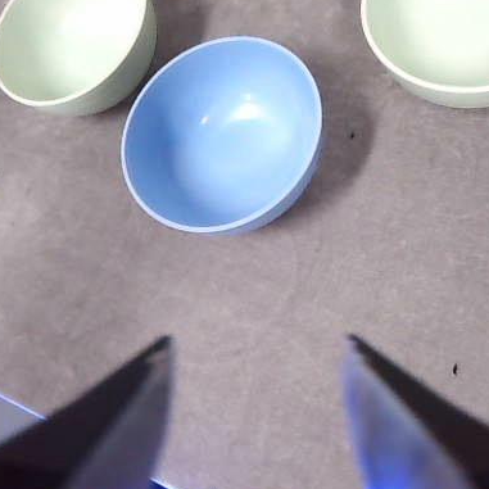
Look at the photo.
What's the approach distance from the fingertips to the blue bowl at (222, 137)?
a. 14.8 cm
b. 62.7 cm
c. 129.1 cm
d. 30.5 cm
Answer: d. 30.5 cm
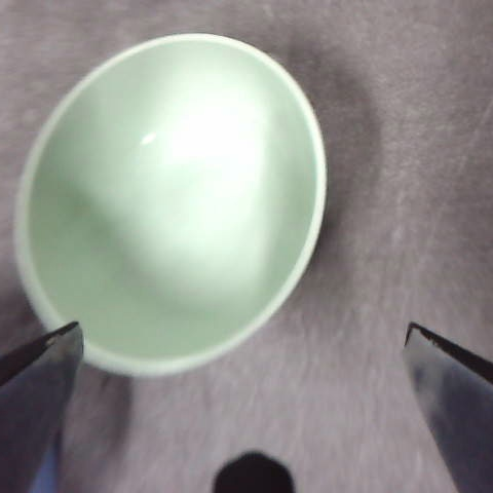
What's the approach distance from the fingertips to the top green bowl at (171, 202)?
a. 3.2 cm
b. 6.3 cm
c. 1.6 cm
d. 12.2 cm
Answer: d. 12.2 cm
